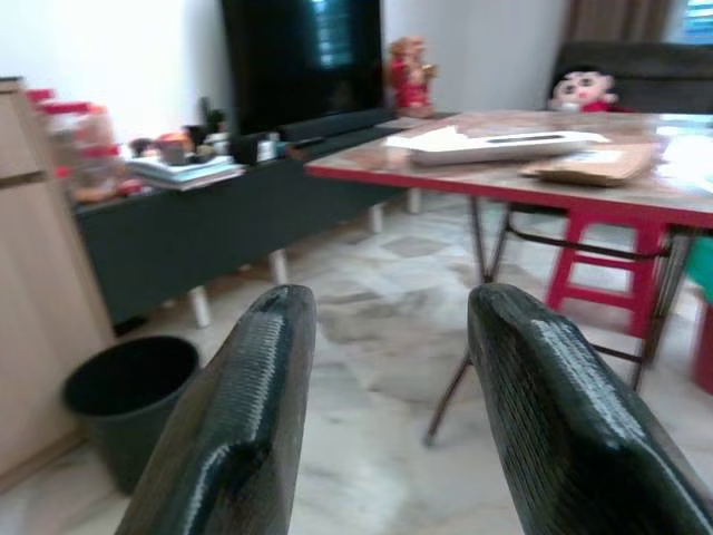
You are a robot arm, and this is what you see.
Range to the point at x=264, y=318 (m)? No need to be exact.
0.08 m

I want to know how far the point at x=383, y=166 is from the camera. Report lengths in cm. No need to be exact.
81 cm

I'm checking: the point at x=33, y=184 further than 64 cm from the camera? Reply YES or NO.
YES

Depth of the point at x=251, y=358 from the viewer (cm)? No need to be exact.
7 cm

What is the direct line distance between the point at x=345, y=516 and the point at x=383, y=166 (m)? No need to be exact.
0.73 m

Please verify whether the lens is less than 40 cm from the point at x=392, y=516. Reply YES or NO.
NO

